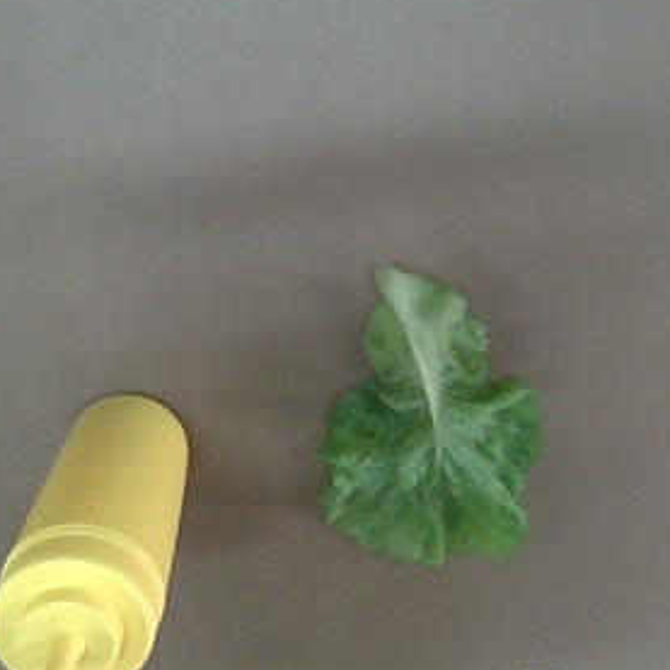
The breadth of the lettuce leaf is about 11.0 cm.
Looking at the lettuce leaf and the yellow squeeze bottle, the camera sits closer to the yellow squeeze bottle.
